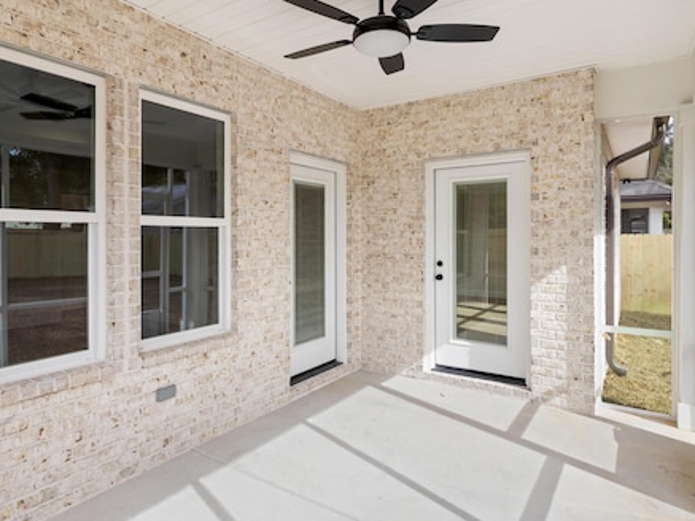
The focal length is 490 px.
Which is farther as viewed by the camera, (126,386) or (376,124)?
(376,124)

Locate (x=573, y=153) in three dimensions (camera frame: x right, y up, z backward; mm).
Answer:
(2021, 969, -4554)

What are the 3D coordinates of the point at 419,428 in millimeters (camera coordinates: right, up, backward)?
(577, -1376, -4064)

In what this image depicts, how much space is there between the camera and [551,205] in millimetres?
4666

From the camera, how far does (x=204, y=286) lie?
3894 mm

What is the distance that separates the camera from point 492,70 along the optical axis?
4395 millimetres

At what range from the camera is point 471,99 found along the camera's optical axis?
5.01 meters

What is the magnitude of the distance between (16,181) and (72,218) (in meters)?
0.35

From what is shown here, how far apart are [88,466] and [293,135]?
127 inches

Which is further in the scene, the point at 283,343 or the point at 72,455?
the point at 283,343

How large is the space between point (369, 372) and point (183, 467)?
2761mm

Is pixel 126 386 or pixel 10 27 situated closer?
pixel 10 27

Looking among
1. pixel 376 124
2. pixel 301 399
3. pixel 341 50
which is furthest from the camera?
pixel 376 124

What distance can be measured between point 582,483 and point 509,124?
317cm

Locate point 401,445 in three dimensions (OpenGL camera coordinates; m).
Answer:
(0.40, -1.39, -3.72)

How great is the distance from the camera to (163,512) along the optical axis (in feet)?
8.96

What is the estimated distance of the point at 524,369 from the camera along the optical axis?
5005 mm

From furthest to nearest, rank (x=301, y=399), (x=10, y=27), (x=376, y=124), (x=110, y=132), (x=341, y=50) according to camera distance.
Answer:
(x=376, y=124)
(x=301, y=399)
(x=341, y=50)
(x=110, y=132)
(x=10, y=27)

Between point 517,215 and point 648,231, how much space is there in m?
7.96

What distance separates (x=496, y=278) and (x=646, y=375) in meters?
1.94

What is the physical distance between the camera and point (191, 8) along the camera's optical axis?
315cm

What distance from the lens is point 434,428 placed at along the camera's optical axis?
4077mm

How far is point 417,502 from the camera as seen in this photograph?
115 inches
